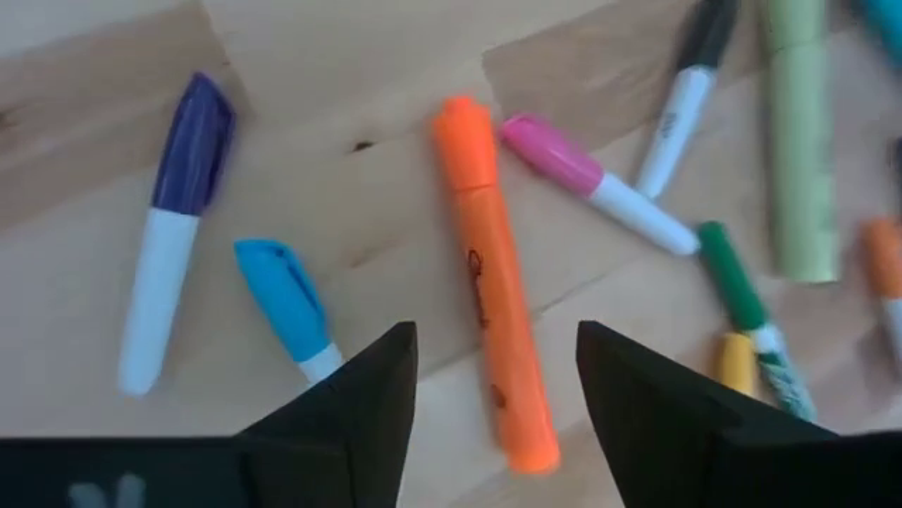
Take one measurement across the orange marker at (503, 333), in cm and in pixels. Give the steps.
True span ≈ 12.2 cm
Opposite edges: (455, 98), (533, 473)
Span in the image = √((533 - 455)² + (473 - 98)²) = 383 px
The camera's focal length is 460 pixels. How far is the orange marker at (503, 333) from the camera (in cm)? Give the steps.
Depth = focal length · true span / span in the image = 460 · 12.2 / 383 = 14.7 cm
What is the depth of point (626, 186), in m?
0.161
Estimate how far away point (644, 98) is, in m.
0.172
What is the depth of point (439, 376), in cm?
15.3
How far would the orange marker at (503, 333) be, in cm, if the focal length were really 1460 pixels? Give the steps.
Depth = focal length · true span / span in the image = 1460 · 12.2 / 383 = 46.5 cm
